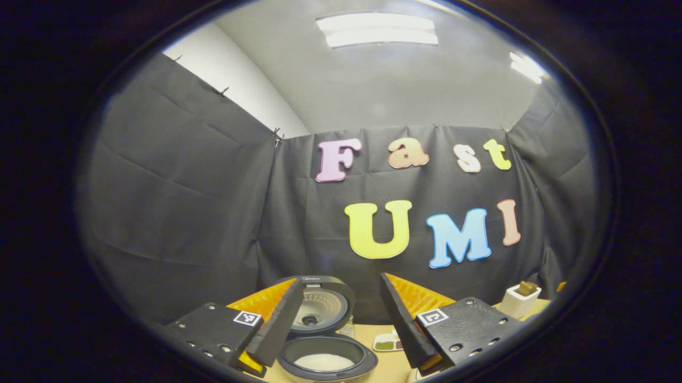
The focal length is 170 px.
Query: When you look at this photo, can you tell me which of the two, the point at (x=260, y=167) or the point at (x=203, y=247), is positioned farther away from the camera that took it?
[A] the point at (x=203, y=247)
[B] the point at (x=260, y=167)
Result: B
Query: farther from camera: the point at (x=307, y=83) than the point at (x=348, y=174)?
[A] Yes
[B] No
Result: A
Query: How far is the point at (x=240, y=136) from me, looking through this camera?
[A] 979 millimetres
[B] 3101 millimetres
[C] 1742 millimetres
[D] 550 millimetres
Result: A
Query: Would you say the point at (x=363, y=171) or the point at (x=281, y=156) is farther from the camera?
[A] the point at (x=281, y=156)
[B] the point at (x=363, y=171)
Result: A
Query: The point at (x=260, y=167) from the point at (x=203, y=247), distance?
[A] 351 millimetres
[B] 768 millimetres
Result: B
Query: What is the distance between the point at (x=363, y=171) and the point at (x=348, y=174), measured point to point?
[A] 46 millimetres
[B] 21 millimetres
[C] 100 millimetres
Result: C
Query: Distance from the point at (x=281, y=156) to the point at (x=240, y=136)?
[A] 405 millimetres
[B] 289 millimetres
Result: A
